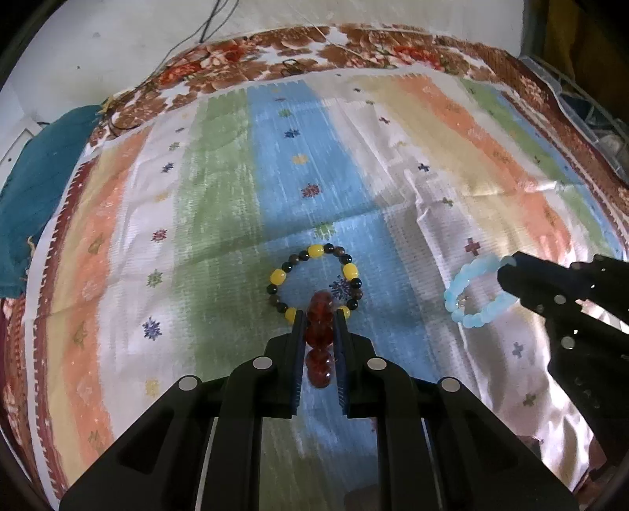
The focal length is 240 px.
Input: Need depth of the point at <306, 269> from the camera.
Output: around 21.6 centimetres
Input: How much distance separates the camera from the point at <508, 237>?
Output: around 21.7 centimetres
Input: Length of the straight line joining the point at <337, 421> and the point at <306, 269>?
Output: around 13.3 centimetres
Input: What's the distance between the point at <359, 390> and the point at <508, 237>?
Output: around 26.6 centimetres
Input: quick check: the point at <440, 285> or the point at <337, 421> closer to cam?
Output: the point at <337, 421>
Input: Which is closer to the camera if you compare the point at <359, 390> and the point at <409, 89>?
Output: the point at <359, 390>
